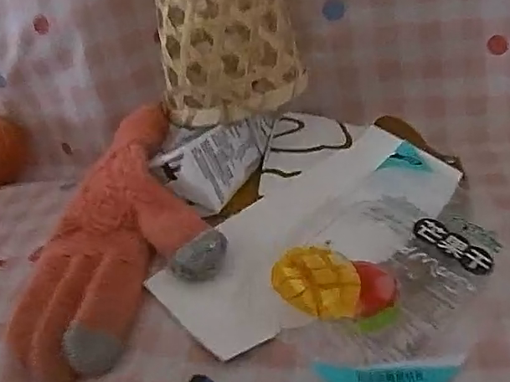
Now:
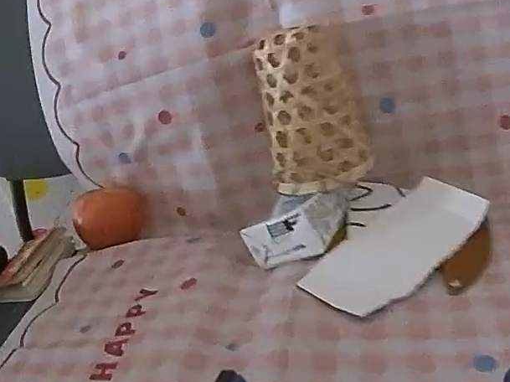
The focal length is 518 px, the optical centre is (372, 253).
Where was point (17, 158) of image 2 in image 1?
out of view
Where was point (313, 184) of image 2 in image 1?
[213, 112]
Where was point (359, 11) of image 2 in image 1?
out of view
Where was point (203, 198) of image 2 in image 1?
[89, 130]
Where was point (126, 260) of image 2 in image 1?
out of view
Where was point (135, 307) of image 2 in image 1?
out of view
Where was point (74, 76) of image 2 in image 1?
out of view
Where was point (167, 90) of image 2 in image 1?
out of view
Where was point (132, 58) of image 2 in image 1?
out of view
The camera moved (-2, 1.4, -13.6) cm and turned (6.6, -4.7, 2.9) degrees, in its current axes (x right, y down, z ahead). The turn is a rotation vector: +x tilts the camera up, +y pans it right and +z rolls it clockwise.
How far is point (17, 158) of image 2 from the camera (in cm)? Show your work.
Same point in image 1: out of view, so can't triangulate
Depth by eye ≈ 49.9 cm
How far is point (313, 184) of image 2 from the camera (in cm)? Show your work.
Same point in image 1: (213, 112)
Lens distortion: too large to triangulate
Depth by eye ≈ 42.3 cm
